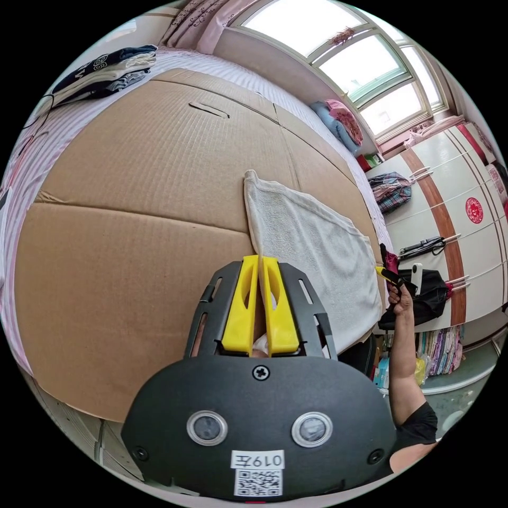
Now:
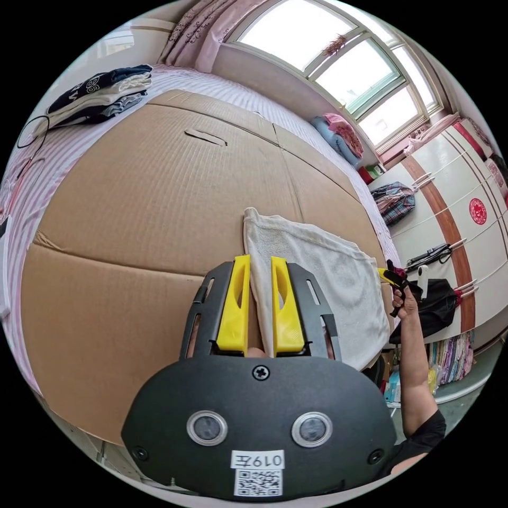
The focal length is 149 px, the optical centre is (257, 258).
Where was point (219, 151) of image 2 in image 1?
[222, 122]
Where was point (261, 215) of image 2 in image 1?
[260, 179]
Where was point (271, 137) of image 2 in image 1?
[272, 115]
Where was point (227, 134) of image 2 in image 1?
[229, 109]
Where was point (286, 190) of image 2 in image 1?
[285, 162]
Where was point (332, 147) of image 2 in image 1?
[331, 132]
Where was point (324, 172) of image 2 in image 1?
[322, 152]
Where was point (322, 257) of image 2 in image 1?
[318, 225]
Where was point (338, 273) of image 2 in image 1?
[333, 243]
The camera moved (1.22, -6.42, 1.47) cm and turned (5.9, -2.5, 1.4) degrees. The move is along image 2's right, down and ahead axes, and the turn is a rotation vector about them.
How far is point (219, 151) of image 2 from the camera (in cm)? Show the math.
In image 1: (222, 122)
Lens distortion: too large to triangulate
Estimated depth ≈ 39.9 cm
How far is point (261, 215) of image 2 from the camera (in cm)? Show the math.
In image 1: (260, 179)
Lens distortion: too large to triangulate
Estimated depth ≈ 37.6 cm
